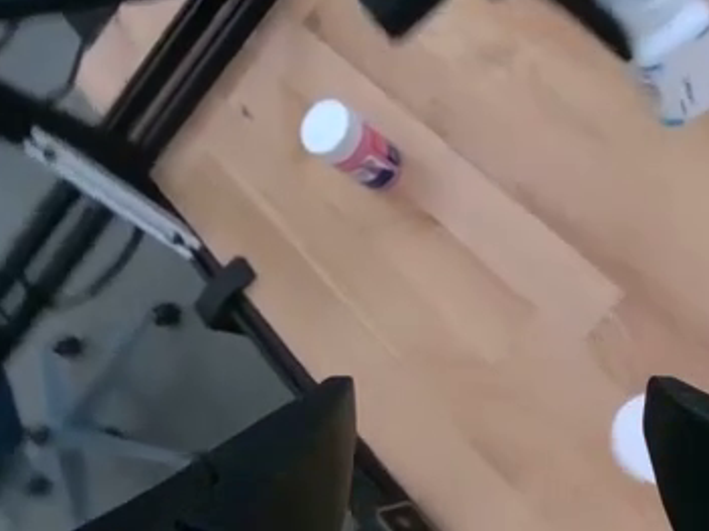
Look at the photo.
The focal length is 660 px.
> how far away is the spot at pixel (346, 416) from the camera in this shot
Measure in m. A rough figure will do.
0.10
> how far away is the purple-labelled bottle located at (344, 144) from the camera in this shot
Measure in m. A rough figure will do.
0.44
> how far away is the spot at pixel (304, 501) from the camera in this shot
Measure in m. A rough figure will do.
0.08
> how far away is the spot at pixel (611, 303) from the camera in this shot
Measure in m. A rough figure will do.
0.39
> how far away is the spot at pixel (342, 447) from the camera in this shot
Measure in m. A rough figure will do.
0.09
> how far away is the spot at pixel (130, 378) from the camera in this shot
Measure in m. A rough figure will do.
1.75
